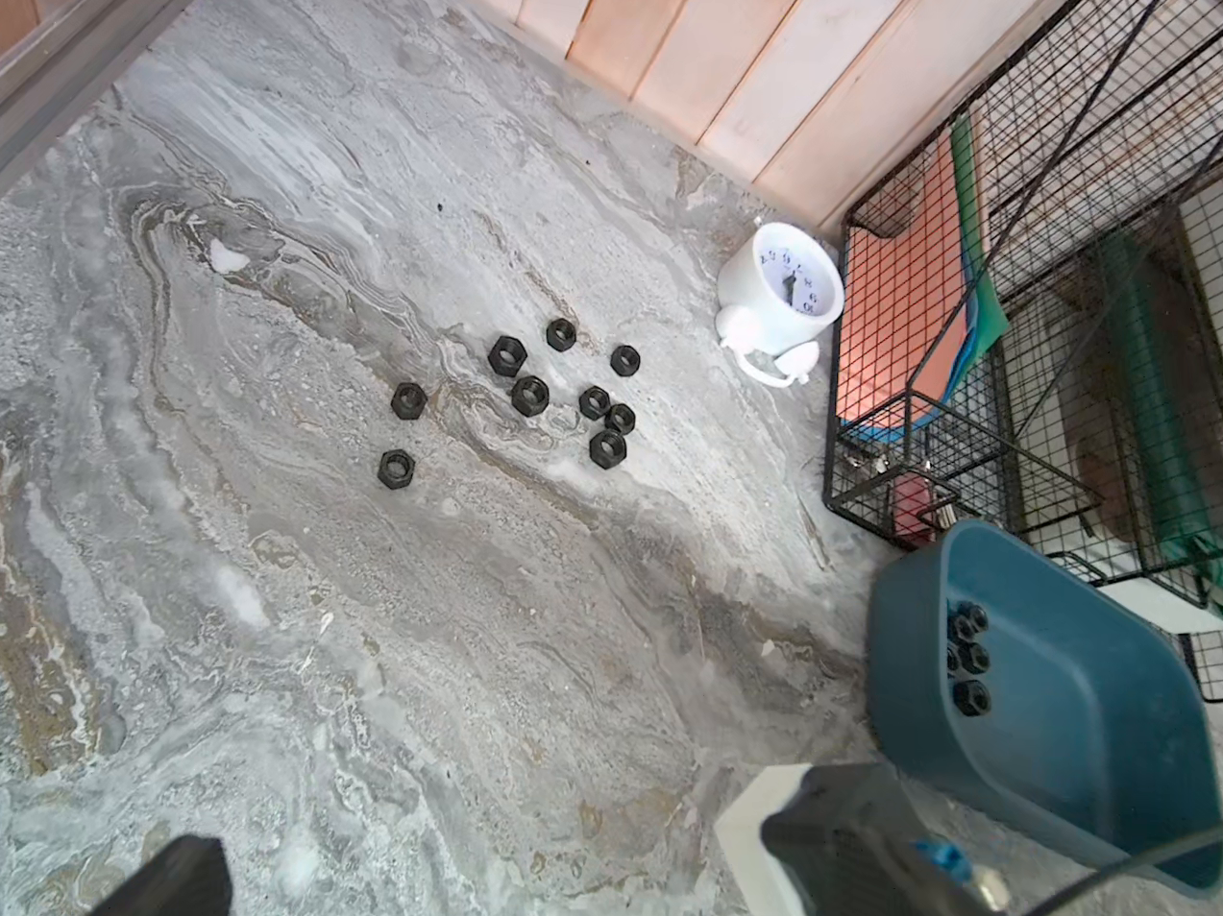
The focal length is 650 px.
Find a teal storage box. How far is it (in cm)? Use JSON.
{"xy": [1082, 758], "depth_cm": 46.3}
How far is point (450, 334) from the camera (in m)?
0.392
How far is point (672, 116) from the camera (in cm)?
57.3
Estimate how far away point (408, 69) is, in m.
0.456
